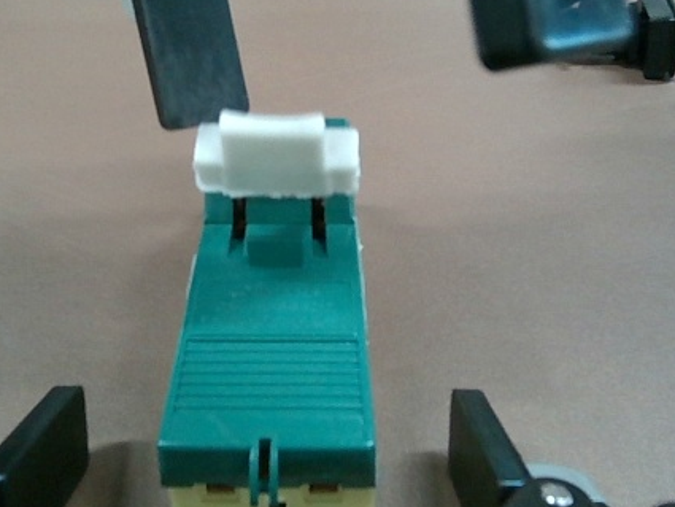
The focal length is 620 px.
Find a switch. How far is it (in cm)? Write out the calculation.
Location: (269, 361)
Edge pixels: (185, 318), (366, 318)
Size in pixels = 366 - 185 = 181 px
Physical size ≈ 4.2 cm
Distance = focal length * physical size / size in pixels = 620 * 4.2 / 181 = 14.4 cm
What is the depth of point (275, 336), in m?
0.140
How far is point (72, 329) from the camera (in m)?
0.182
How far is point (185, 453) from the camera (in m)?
0.119
